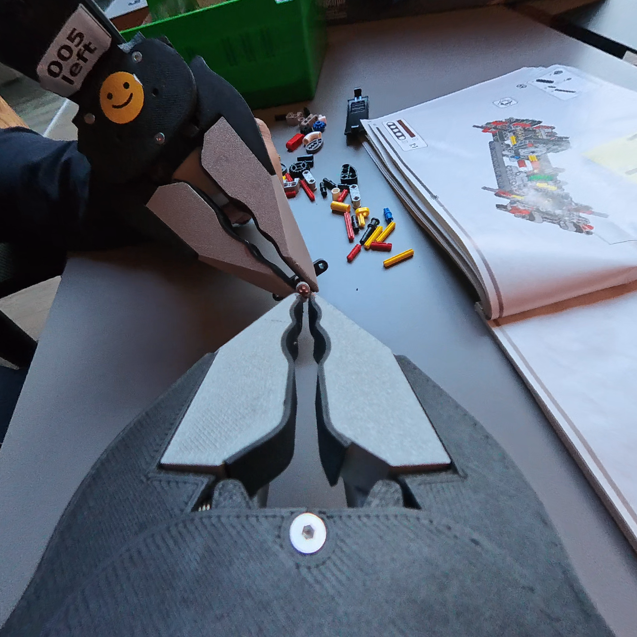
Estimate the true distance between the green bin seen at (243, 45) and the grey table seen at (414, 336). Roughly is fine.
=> about 38cm
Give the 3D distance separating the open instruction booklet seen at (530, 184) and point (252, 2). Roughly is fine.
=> about 32cm
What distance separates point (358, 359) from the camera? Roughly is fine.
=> about 9cm
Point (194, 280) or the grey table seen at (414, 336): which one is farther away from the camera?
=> point (194, 280)
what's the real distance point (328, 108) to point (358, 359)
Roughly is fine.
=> about 38cm
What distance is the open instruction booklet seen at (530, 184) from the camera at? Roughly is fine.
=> about 22cm
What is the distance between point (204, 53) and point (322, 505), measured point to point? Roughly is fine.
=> about 46cm
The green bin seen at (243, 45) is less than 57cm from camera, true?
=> yes
